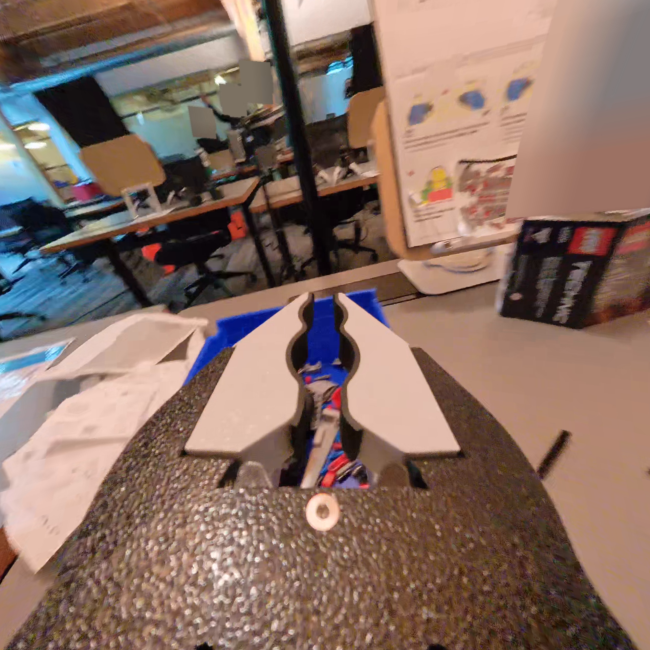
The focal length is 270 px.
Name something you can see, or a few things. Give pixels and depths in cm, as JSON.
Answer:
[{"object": "grey beam", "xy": [322, 447], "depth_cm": 29.2}, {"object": "stand", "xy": [457, 141], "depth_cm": 38.2}, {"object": "lego box", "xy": [577, 271], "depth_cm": 32.0}]

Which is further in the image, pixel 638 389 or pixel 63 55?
pixel 63 55

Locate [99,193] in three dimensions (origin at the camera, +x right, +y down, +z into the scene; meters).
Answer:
(-3.629, -2.118, 4.392)

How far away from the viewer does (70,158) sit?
184.92 inches

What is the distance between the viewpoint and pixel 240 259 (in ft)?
10.14

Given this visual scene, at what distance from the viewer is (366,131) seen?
1.43 metres

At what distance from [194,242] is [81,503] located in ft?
6.71

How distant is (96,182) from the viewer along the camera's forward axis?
4.783ft

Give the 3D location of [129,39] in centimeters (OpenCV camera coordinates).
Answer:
(-335.8, -489.0, 467.6)

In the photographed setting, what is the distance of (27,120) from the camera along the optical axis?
4562mm

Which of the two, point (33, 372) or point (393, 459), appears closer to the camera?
point (393, 459)

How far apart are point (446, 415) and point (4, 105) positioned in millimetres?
7772

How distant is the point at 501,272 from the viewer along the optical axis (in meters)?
0.49

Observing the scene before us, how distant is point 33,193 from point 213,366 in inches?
279.29

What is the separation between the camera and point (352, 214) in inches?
73.32

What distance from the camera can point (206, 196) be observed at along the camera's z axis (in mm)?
1619

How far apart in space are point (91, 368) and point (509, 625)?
531 mm

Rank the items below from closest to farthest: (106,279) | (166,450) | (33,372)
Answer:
1. (166,450)
2. (33,372)
3. (106,279)
